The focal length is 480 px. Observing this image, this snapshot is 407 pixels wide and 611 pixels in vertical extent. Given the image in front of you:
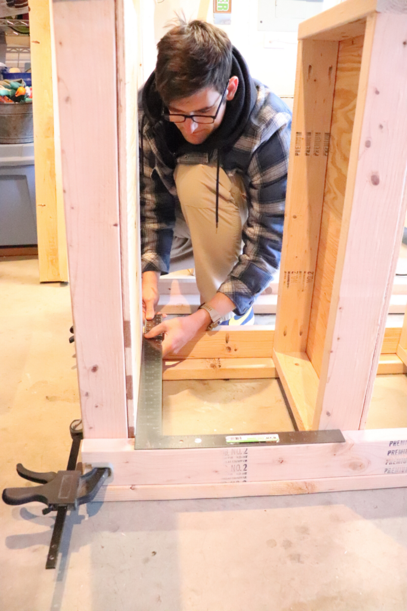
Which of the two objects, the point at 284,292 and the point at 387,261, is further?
the point at 284,292

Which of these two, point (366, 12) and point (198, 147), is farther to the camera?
point (198, 147)

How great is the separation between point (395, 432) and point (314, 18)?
3.09 ft

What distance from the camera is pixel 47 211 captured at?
7.15ft

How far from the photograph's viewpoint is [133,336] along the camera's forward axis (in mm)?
1009

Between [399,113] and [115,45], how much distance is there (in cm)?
49

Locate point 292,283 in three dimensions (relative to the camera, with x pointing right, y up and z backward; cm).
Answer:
(26, 6, -139)

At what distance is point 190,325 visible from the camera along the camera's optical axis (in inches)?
54.9

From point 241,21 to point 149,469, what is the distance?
2.28 meters

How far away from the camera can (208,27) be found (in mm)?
1184

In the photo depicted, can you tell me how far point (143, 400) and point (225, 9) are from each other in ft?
6.91

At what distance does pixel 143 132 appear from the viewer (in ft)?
4.82

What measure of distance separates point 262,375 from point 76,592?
0.80 meters

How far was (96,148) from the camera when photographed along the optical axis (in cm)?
79

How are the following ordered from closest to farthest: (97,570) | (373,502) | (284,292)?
(97,570) < (373,502) < (284,292)

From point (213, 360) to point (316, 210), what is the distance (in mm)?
539

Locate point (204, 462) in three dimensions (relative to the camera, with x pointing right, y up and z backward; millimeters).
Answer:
(3, -331, -1010)

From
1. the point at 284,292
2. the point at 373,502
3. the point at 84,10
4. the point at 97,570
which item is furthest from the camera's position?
the point at 284,292

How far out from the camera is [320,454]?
104cm

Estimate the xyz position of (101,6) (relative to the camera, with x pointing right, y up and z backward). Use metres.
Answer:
(-0.15, 0.45, -0.72)

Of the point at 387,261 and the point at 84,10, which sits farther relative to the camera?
the point at 387,261

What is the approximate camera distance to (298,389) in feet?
4.21

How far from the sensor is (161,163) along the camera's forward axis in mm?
1510
